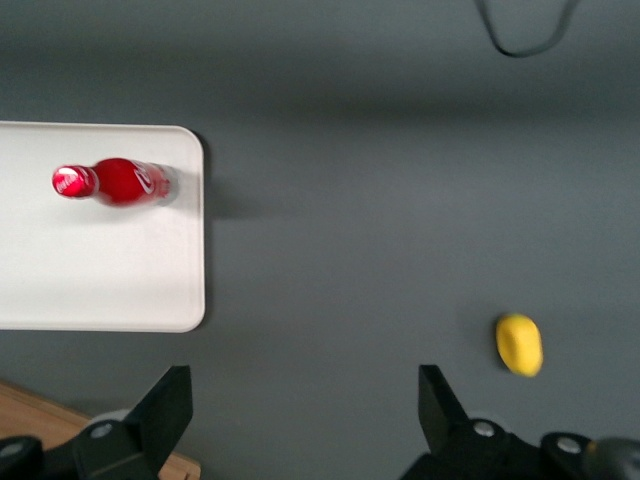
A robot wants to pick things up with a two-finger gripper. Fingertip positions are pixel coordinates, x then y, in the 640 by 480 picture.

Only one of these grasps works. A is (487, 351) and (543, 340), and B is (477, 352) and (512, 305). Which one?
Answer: A

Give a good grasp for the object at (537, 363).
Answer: [[489, 353], [542, 337]]

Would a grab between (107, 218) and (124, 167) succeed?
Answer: No

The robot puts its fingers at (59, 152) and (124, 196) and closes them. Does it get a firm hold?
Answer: Yes

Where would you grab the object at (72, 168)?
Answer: [[99, 211], [101, 156]]

